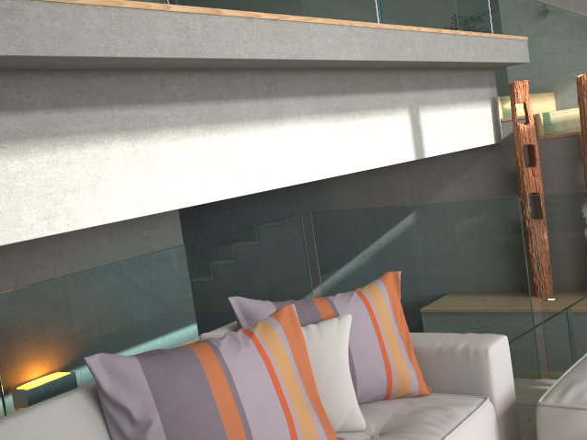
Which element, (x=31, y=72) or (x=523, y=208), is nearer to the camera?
(x=31, y=72)

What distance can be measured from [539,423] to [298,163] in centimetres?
184

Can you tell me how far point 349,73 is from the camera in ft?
14.8

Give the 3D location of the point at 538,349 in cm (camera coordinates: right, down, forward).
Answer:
(177, 94, 577)

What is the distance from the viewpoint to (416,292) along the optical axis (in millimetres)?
4581

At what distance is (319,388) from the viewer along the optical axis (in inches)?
109

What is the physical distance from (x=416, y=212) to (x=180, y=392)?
2373 mm

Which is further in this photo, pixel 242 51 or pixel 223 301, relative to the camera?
pixel 223 301

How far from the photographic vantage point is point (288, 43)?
3588 millimetres

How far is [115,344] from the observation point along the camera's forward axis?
376 cm

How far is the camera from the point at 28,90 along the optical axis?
9.41 feet

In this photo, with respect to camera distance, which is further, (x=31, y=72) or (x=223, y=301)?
(x=223, y=301)

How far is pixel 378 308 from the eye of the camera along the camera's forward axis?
3.05m

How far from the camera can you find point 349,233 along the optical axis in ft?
15.7

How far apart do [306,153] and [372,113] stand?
0.73 metres

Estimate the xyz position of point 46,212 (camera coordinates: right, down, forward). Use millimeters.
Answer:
(-853, -27, 2900)

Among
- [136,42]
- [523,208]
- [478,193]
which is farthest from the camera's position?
[478,193]

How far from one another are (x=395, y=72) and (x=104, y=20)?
251cm

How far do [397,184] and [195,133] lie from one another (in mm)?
3606

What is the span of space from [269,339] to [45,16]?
123 cm

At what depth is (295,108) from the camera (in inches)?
161

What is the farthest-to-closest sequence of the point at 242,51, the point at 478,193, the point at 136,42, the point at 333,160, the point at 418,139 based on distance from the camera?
1. the point at 478,193
2. the point at 418,139
3. the point at 333,160
4. the point at 242,51
5. the point at 136,42

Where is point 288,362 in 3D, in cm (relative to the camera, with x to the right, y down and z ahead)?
(-1, 46, 262)
